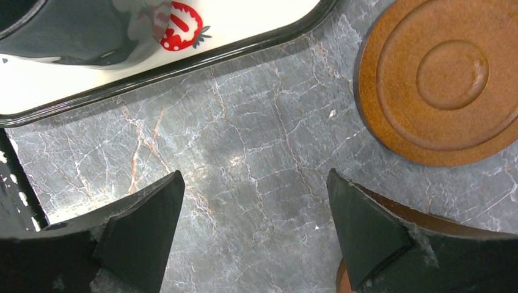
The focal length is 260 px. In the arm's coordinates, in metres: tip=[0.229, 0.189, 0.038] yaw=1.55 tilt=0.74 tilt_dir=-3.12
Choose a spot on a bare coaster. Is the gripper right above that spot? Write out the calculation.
Bare coaster: pixel (440, 79)
Spot straight below the gripper: (257, 164)
Offset right in the picture ≈ 0.110 m
Offset up in the picture ≈ 0.055 m
Picture right, in the arm's axes = (cos(yaw), sin(yaw)) = (cos(1.55), sin(1.55)) = (0.021, 1.000)
Picture up, in the arm's axes = (-sin(yaw), cos(yaw)) = (-1.000, 0.021)
Move = offset right · picture right + offset up · picture up = 0.110 · (0.021, 1.000) + 0.055 · (-1.000, 0.021) = (-0.053, 0.111) m
Target = tip + move = (0.229, 0.189) + (-0.053, 0.111) = (0.176, 0.300) m
Length of the move = √((-0.053)² + 0.111²) = 0.123 m
Lined up (within 0.02 m)? 0.123 ≥ 0.02, so no
